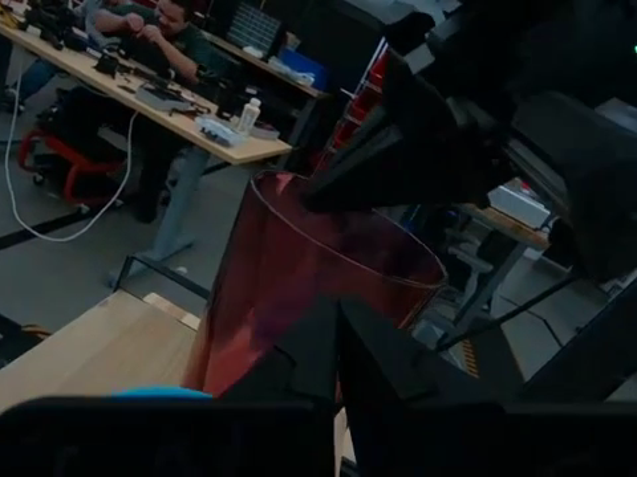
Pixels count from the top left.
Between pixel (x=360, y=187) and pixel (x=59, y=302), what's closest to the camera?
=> Pixel (x=360, y=187)
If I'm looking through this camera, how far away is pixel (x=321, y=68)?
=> 3.81 meters
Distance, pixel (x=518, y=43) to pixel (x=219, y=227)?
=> 2.94 meters
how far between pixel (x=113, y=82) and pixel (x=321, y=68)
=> 2.45 meters
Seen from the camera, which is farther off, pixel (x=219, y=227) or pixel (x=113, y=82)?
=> Pixel (x=219, y=227)
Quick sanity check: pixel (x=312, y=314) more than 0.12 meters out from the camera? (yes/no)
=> No
